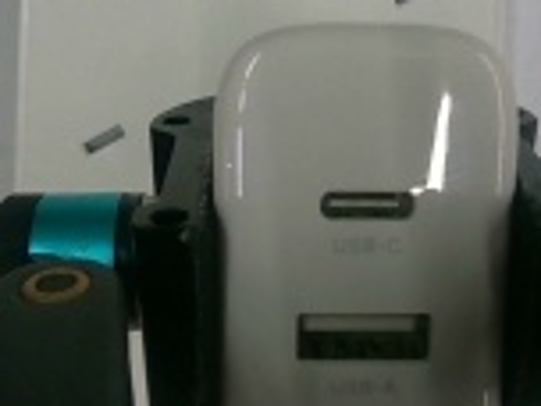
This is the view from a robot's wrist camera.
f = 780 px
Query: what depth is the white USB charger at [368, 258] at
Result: The white USB charger at [368, 258] has a depth from the camera of 7.4 cm.
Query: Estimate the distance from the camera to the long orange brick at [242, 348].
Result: I don't see a long orange brick.
